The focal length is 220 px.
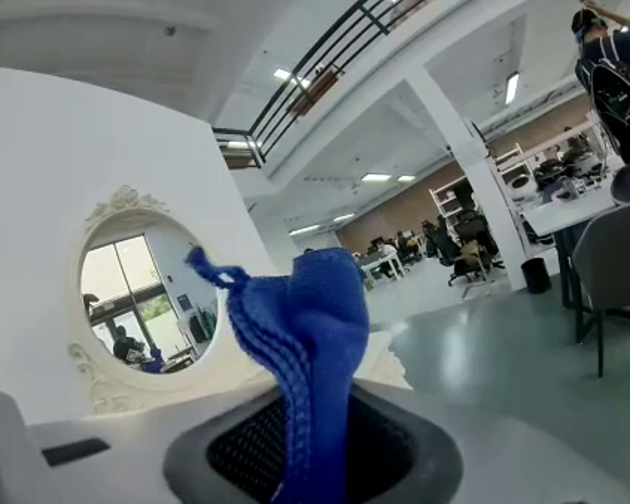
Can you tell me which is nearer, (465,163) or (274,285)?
(274,285)

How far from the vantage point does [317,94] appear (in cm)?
257.5

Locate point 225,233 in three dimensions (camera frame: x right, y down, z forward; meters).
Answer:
(-0.365, -0.078, 0.888)

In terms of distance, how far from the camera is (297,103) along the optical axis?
9.193 ft

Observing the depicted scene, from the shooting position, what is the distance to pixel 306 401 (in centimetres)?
7.6

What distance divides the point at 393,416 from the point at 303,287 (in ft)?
0.200

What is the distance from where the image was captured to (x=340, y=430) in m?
0.072

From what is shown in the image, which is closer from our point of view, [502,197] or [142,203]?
[142,203]

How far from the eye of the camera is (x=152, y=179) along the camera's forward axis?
0.748 meters

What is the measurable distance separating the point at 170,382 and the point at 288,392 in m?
0.714

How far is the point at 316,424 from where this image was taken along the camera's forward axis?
72mm

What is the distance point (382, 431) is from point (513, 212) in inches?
88.95

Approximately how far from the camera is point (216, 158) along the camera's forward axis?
1.029 m

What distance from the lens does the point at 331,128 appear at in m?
2.418

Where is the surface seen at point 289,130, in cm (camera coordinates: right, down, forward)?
(-36.9, -174.2, 302.2)

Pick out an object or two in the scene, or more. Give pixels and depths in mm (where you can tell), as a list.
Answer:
- cloth [300,380]: 80 mm
- mirror [146,307]

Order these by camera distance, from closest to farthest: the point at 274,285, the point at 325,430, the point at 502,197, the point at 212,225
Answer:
the point at 325,430 < the point at 274,285 < the point at 212,225 < the point at 502,197

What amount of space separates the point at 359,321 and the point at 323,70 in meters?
3.301
